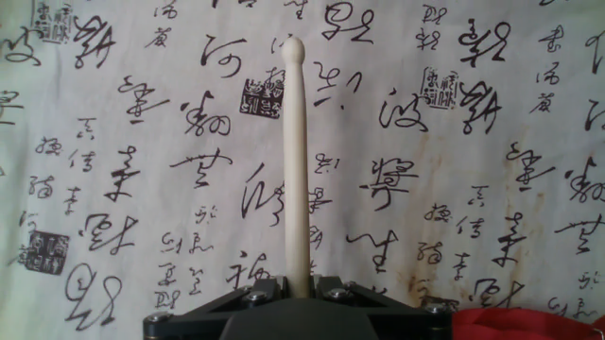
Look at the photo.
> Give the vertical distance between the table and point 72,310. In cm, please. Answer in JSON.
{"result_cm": 0.0}
